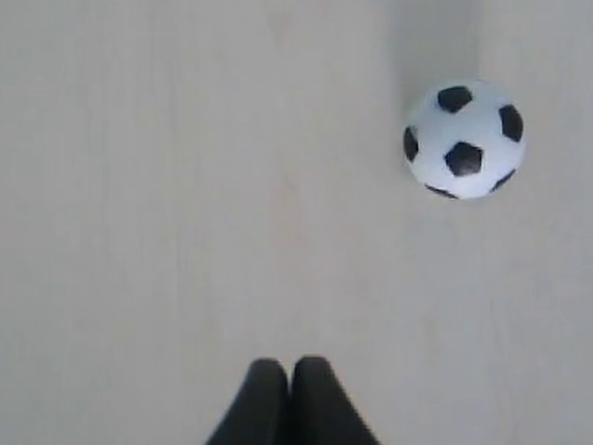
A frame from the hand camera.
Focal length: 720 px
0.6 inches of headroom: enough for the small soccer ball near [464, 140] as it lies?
No
